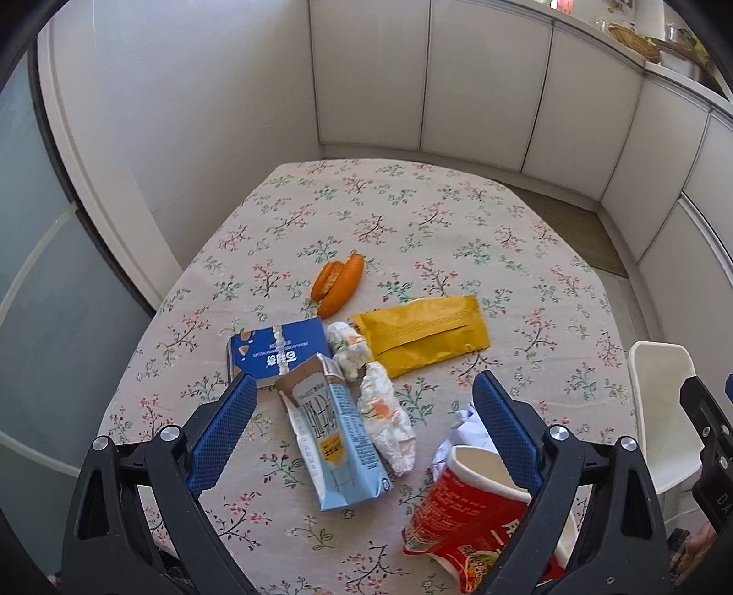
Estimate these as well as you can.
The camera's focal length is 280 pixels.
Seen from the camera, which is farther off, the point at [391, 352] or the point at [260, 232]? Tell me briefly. The point at [260, 232].
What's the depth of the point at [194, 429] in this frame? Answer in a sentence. I'd say 6.8 centimeters.
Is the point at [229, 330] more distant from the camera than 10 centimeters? Yes
